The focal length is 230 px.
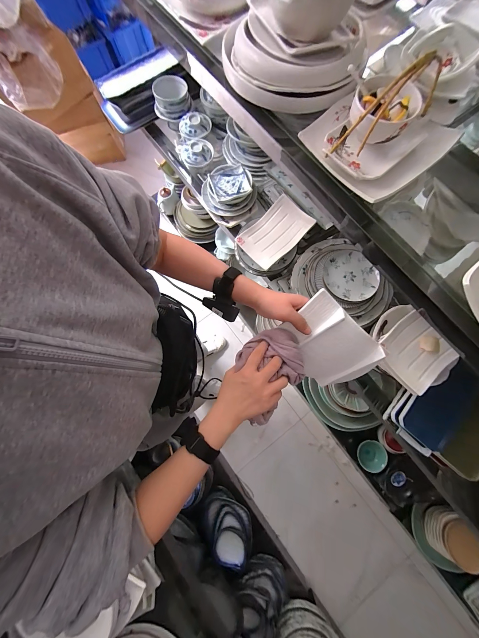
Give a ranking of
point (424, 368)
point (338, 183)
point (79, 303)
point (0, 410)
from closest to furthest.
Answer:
point (0, 410)
point (79, 303)
point (338, 183)
point (424, 368)

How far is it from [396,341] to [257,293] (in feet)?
1.364

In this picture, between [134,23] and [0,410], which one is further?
[134,23]

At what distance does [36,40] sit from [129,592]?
2.102 m

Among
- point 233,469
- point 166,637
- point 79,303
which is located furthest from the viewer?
point 233,469

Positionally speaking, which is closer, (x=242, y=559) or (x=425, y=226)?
(x=425, y=226)

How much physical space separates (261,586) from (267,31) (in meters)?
1.846

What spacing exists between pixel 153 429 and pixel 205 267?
0.317 meters

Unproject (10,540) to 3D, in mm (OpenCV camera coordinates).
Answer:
(-167, 162, 166)

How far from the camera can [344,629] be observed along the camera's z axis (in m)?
1.381

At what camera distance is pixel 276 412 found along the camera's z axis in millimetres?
1378

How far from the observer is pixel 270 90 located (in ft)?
1.578

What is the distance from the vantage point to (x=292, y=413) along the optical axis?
1.341 m

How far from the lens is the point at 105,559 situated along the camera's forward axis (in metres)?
0.234

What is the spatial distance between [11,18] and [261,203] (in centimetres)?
138.8

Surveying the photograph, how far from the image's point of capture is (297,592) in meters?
1.071

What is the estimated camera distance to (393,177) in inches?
17.41

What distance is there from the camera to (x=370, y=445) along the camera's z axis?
1192mm

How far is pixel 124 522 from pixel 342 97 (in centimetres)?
82.0

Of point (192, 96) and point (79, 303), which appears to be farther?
point (192, 96)

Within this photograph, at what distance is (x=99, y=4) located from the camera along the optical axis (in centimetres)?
147.5

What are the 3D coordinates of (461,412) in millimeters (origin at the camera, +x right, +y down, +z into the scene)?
(588, 248, 602)

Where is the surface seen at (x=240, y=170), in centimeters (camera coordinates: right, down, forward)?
(0.3, -53.0, 80.9)
